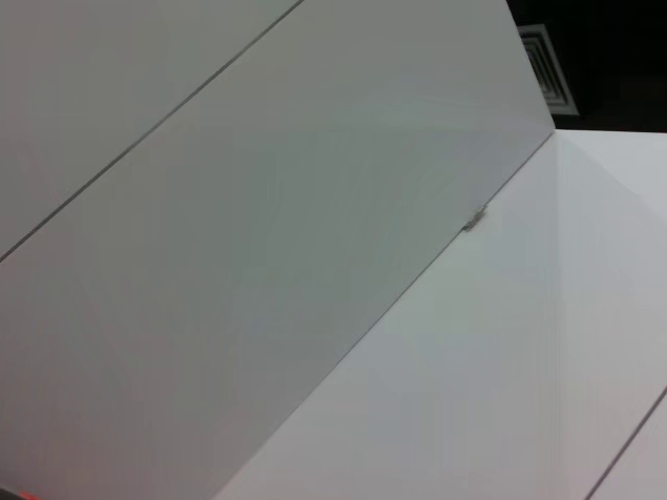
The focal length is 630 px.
**how far away is pixel <442, 179> from the camera in this shot
A rough figure will do.**
0.92m.

**Tell me how far into the scene pixel <244, 49> sits, measured from the camera. A rough figure will do.**
0.72m.

**How far is pixel <417, 439> away from pixel <244, 49>? A rough figure will do.**
0.48m.

**Along the viewing direction, how far away is pixel <507, 231>? A rough figure will do.**
0.90m.

